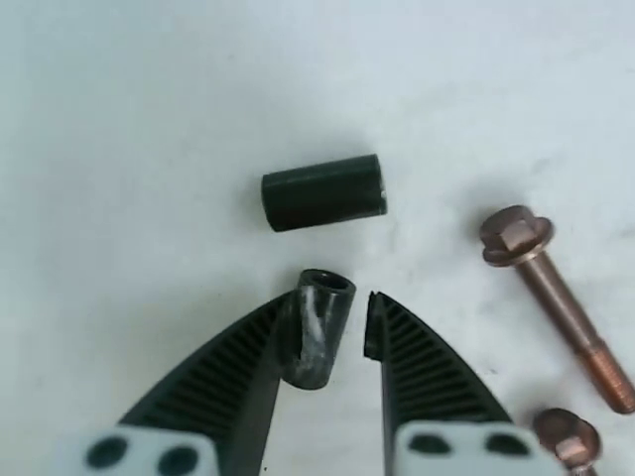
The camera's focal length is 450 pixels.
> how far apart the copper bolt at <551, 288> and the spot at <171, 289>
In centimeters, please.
12.6
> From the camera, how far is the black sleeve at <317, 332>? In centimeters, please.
13.3
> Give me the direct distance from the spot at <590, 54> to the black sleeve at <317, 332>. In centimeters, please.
11.4
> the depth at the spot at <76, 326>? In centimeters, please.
16.8
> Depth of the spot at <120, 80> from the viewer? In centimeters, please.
14.6
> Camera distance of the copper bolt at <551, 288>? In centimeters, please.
13.7
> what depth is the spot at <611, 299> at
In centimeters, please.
14.5
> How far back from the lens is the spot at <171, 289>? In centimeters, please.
16.0
